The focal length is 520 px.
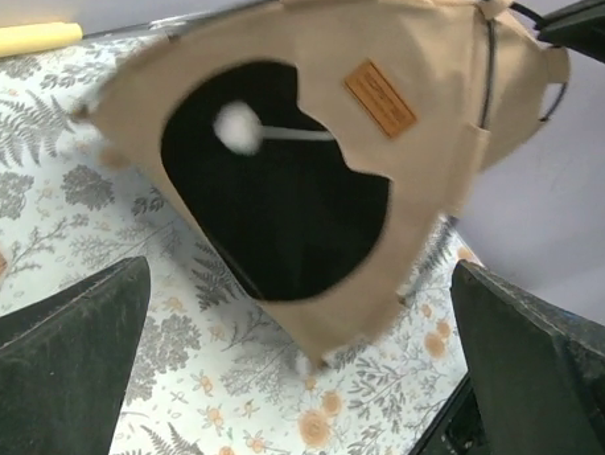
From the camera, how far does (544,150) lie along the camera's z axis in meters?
0.87

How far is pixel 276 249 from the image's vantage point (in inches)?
20.84

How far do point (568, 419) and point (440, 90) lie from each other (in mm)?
347

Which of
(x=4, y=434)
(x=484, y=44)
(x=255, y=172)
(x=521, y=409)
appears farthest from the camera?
(x=255, y=172)

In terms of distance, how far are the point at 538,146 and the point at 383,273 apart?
52.8 cm

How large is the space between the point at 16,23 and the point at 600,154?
2.845ft

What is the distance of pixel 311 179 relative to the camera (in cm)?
48.0

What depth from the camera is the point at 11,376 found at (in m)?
0.08

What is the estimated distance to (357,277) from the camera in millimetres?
514

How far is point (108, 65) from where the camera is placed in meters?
0.71

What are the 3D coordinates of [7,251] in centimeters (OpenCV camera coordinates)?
(-30.1, 2.5, 52.8)

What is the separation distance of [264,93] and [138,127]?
142 mm

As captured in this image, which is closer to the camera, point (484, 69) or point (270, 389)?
point (484, 69)

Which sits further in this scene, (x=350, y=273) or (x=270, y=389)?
(x=270, y=389)

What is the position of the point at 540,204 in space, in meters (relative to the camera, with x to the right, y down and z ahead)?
(0.422, -0.041, 0.908)

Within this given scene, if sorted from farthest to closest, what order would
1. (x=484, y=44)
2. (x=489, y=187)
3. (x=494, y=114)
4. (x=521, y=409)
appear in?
(x=489, y=187), (x=494, y=114), (x=484, y=44), (x=521, y=409)

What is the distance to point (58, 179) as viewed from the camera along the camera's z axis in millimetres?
596

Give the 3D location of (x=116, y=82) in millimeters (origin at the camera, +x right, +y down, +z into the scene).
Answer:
(-175, -136, 483)

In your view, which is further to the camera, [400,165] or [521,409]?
[400,165]

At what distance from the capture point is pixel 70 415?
0.336 ft

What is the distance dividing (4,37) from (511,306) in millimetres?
693

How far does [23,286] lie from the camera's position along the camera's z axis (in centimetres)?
52.1

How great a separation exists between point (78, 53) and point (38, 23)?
59mm
